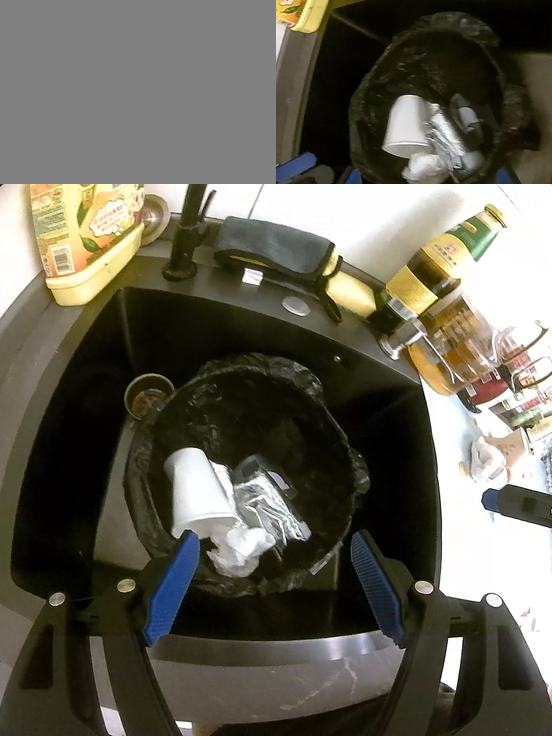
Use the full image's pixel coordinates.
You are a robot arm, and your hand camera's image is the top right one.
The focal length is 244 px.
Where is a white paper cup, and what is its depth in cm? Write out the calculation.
Position in the image: (406, 125)
Edges: (404, 158), (416, 95)
Size in pixels = sqrt((416 - 404)^2 + (158 - 95)^2) = 64 px
True size ≈ 10.3 cm
Distance = focal length * true size / size in pixels = 244 * 10.3 / 64 = 39.3 cm
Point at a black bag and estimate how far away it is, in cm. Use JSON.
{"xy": [441, 34], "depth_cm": 32.8}
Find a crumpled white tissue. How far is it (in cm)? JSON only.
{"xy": [424, 172], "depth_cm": 33.6}
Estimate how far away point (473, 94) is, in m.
0.365
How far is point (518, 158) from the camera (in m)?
0.358
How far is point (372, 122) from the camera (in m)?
0.388
